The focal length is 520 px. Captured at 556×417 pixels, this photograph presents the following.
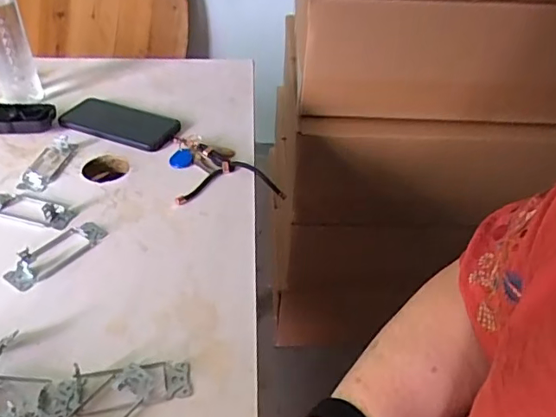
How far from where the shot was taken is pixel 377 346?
38.8 centimetres

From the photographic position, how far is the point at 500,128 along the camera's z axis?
0.882 meters

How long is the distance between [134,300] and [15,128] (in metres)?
0.352

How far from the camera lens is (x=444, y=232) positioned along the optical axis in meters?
1.057

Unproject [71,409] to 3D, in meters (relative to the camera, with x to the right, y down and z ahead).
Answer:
(-0.163, 0.159, 0.407)

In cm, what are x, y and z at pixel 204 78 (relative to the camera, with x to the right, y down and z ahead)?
(-11.6, -20.5, 81.4)

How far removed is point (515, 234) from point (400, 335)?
0.353 feet

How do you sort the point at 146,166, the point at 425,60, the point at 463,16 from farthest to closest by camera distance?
the point at 425,60, the point at 463,16, the point at 146,166

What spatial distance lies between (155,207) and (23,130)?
255 mm

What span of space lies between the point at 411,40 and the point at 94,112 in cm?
48.9

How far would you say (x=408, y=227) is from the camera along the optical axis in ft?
3.405

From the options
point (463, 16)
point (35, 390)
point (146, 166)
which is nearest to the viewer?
point (35, 390)

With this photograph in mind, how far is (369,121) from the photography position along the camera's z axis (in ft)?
2.848

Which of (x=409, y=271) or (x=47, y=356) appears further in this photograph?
(x=409, y=271)

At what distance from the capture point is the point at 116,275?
522mm

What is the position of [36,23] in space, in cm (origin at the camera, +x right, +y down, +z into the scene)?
(-67.8, -51.9, 144.6)

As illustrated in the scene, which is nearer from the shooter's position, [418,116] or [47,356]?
[47,356]

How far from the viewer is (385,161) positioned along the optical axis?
906 millimetres

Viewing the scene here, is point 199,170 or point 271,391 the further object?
point 271,391

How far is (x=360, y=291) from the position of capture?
1.150 meters

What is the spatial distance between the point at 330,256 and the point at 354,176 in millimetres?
218

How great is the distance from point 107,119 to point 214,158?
193mm

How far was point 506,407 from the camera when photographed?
23.1 cm
